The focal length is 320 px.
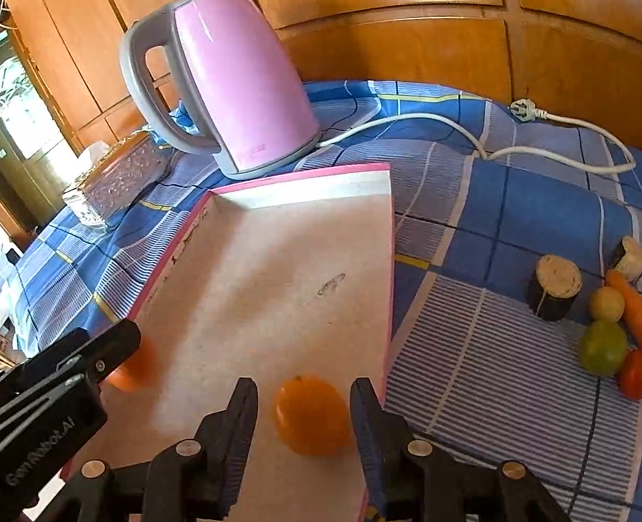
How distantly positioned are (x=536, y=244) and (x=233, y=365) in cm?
24.0

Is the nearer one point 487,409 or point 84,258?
point 487,409

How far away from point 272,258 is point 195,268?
7.6 cm

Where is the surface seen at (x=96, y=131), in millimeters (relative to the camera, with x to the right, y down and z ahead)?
(-839, -529, 952)

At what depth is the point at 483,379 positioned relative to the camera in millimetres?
154

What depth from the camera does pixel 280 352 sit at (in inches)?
7.66

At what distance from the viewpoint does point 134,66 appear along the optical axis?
0.242 metres

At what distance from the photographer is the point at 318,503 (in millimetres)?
123

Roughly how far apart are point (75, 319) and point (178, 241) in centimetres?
18.1

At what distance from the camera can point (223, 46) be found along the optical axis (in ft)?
0.910

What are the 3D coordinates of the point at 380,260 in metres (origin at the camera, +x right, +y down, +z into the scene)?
(0.042, -0.001, 0.228)

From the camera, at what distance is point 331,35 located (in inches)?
16.35

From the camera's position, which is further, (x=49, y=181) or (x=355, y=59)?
(x=49, y=181)

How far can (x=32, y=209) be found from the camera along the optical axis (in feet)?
8.966

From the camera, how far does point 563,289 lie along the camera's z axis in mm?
155

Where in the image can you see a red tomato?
(639, 380)

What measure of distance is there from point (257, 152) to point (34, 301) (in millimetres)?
430

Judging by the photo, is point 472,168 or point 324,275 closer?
point 324,275
